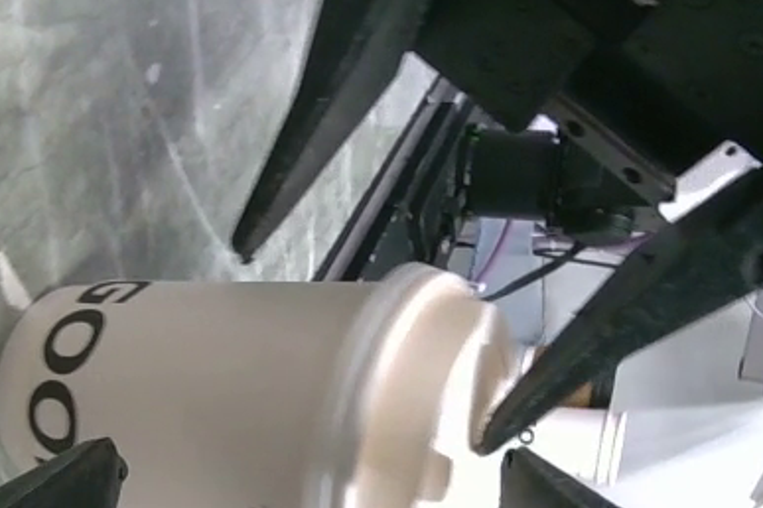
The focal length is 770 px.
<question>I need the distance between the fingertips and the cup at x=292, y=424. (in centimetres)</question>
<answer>1.4 cm</answer>
